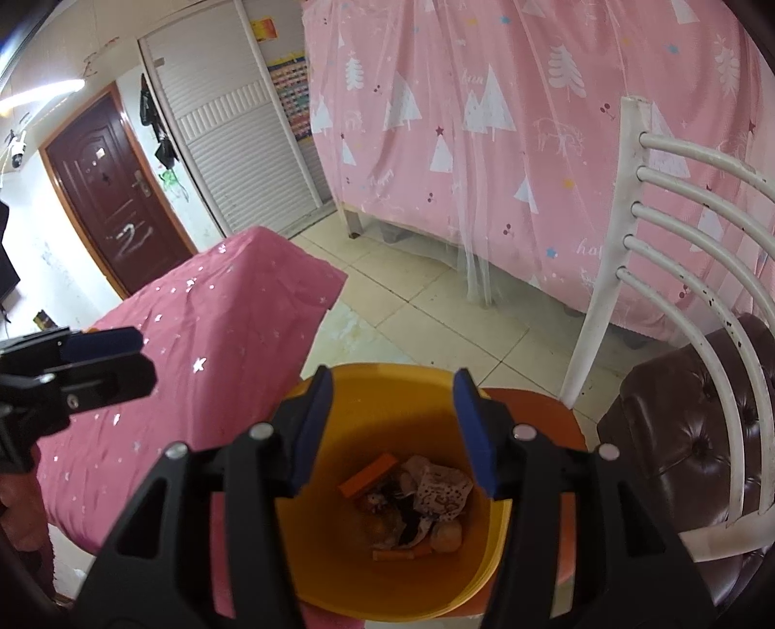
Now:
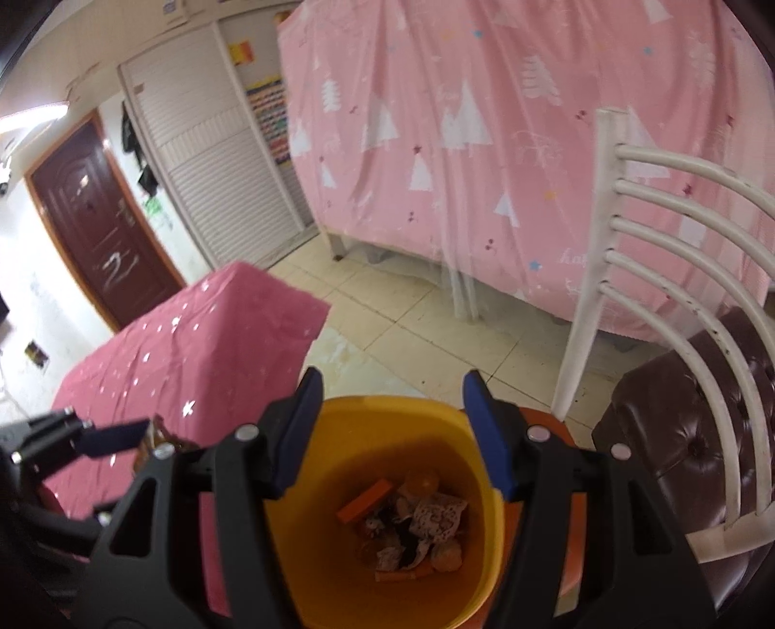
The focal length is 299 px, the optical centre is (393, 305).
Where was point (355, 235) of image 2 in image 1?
[372, 213]
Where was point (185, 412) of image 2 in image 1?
[196, 369]
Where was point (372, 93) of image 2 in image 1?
[396, 73]
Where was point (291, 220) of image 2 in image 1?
[308, 196]
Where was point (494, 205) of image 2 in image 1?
[514, 191]
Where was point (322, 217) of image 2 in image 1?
[340, 194]
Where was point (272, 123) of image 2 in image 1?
[293, 99]
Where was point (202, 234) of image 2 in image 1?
[218, 207]
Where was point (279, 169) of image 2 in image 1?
[299, 145]
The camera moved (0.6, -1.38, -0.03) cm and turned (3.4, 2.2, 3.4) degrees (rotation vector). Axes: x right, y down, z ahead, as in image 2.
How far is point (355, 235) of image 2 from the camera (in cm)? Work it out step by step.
In image 1: (372, 213)
Lens distortion: small
Corrected for the turn = (372, 213) rotated by (-3.4, -2.2, -3.4) degrees = (356, 234)
Disparity in x = 356 − 355 = 1 px, too small to triangulate
Estimated depth ≈ 144.2 cm
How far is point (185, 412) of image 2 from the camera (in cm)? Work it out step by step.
In image 1: (196, 369)
Lens distortion: too large to triangulate
Estimated depth ≈ 17.4 cm
